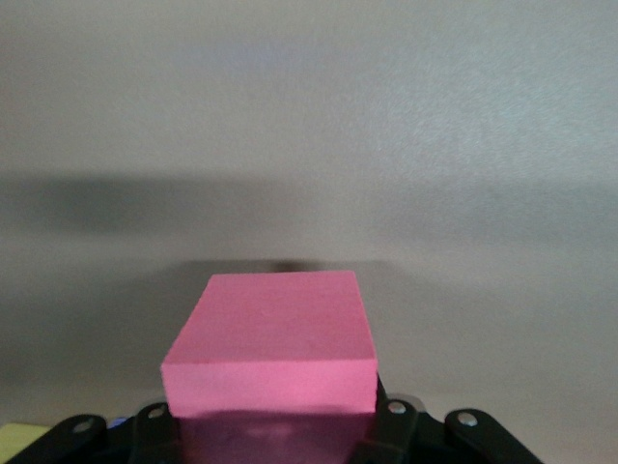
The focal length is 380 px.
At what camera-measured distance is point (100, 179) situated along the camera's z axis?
7.50 inches

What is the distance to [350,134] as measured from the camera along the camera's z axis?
184 millimetres

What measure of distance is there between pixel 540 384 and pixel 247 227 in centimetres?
18.5

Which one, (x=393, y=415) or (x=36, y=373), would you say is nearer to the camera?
(x=393, y=415)

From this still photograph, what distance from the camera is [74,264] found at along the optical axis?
0.655ft

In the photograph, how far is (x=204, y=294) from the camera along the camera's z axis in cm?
14.8

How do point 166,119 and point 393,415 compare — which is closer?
point 393,415

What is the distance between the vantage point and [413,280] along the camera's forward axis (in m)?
0.198

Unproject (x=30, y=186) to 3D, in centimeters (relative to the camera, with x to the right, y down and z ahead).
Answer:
(-14.6, -2.5, 19.2)

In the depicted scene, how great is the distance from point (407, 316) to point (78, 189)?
185mm

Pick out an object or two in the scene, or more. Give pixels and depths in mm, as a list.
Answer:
- red block (270,359): 108 mm

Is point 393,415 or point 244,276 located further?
point 244,276

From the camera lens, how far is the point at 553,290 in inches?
7.80

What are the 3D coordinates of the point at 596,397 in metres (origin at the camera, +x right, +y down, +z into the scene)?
(0.161, 0.093, 0.210)

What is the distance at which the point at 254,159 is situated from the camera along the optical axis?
18.7 centimetres

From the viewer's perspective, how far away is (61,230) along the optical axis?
19.6cm

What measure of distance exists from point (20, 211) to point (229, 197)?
0.111 m

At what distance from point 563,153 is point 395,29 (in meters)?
0.103
